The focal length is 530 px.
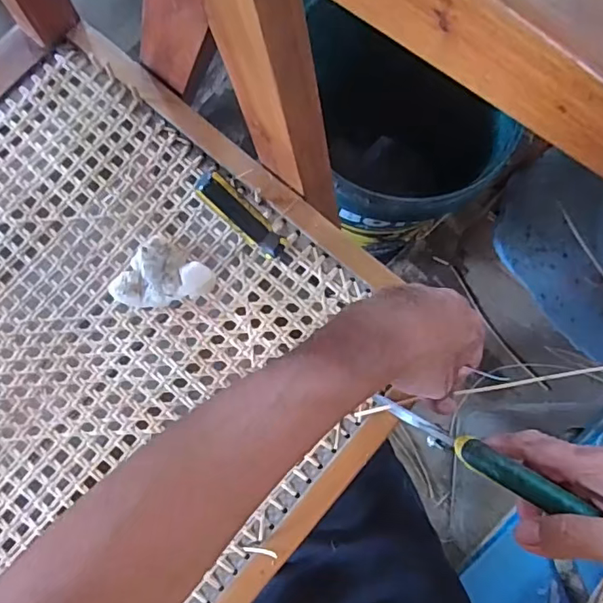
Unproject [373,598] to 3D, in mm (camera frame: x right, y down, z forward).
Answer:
(56, 232, 398)

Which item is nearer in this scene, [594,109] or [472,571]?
[594,109]

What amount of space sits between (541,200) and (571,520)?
60.6cm

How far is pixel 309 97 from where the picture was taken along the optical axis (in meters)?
0.389

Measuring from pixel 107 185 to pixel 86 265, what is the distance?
2.85 inches

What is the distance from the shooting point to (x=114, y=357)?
419 mm

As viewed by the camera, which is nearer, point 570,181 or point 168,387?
point 168,387

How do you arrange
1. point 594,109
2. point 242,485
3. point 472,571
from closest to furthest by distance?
point 594,109 < point 242,485 < point 472,571

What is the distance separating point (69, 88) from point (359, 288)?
1.011 feet

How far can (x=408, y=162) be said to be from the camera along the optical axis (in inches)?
55.71

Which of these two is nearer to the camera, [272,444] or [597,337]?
[272,444]

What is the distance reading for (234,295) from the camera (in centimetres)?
43.8

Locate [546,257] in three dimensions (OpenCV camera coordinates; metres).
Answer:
(0.354, -0.062, 0.797)

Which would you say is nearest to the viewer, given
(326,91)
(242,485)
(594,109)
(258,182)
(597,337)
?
(594,109)

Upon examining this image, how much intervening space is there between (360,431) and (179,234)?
0.222 metres

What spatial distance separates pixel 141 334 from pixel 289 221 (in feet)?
0.515

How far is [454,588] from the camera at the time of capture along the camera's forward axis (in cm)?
42.5

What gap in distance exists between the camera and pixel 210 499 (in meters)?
0.240

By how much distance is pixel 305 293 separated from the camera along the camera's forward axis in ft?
1.451

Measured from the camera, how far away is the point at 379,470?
463 mm

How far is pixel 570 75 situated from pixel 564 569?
52.9 cm

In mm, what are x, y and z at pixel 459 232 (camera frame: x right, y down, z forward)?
(269, -117, 939)

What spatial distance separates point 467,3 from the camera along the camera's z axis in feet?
0.694
